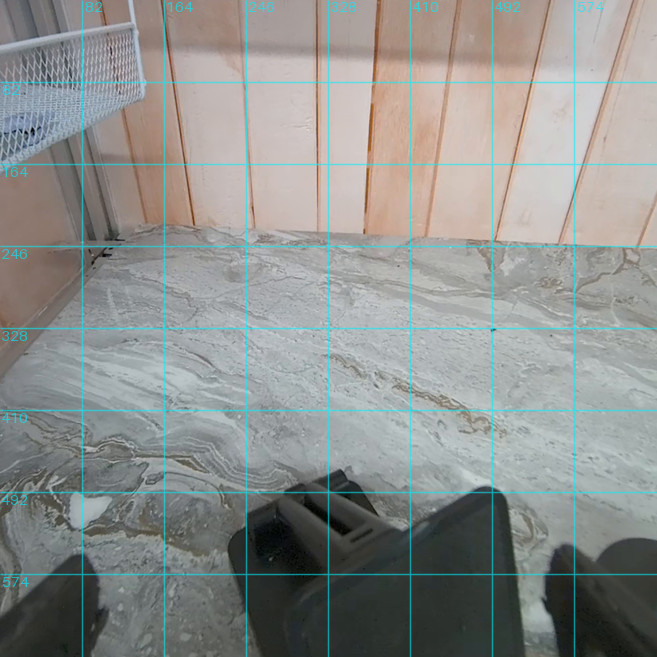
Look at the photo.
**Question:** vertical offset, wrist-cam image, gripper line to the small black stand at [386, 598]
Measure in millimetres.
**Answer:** 20 down

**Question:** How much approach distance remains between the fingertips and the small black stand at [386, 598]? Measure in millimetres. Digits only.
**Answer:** 7

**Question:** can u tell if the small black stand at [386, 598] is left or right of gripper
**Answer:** right

